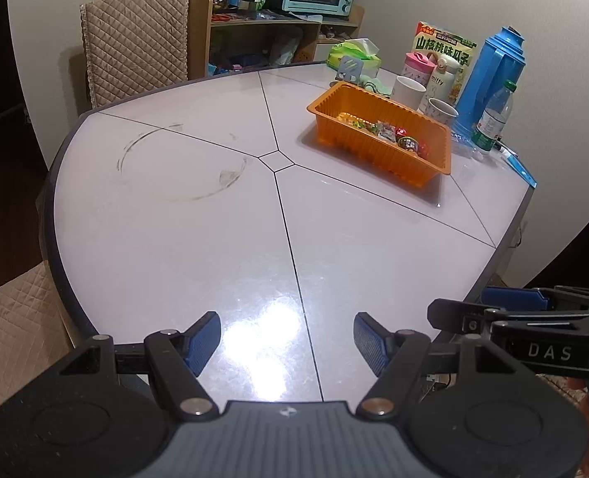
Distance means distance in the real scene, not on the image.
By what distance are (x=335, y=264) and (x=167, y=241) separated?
0.22 m

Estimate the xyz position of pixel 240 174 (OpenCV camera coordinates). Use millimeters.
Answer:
(-84, -100, 473)

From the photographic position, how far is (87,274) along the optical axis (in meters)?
0.32

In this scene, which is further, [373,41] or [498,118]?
[373,41]

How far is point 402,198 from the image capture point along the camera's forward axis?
51.2 cm

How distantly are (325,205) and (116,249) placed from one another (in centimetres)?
30.2

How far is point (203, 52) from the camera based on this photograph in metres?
1.02

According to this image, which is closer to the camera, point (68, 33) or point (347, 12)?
point (68, 33)

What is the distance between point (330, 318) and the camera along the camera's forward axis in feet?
1.15

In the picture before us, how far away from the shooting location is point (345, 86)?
0.64m

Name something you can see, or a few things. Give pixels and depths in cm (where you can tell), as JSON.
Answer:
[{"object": "water bottle", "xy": [494, 117]}, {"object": "white table", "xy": [212, 237], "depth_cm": 39.0}, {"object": "orange ribbed tray", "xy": [383, 156], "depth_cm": 52.7}, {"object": "tissue pack", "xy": [354, 52]}, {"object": "blue thermos", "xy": [490, 71], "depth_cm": 56.6}, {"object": "seed box", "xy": [445, 42], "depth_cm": 72.7}]

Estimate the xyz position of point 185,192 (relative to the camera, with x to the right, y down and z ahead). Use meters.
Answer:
(-0.158, -0.068, 0.429)

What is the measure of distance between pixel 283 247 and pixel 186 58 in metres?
1.13

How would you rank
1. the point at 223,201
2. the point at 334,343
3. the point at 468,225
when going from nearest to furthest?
the point at 334,343 → the point at 223,201 → the point at 468,225

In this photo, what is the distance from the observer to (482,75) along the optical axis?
0.62m

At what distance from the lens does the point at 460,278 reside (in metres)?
0.42

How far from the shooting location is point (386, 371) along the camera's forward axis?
75 mm

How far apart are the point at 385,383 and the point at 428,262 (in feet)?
1.32
